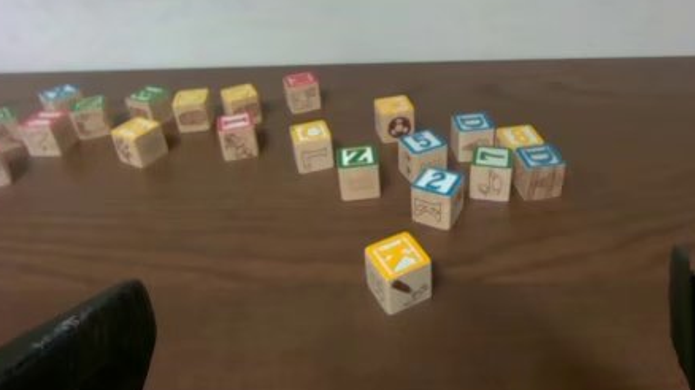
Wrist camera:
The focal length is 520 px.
| the cube at (354,157) width (real) | 1.2 inches |
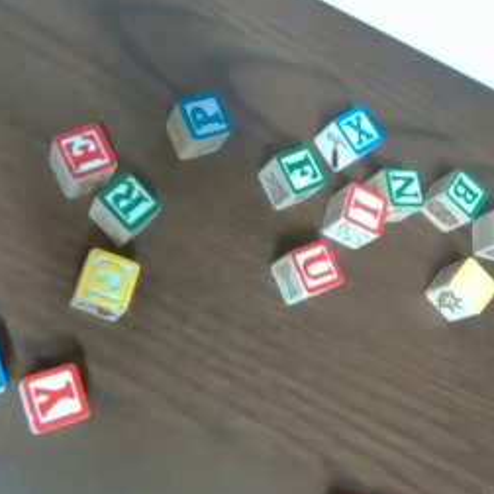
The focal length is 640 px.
| the red-lettered block at (53,393) width (real) | 1.2 inches |
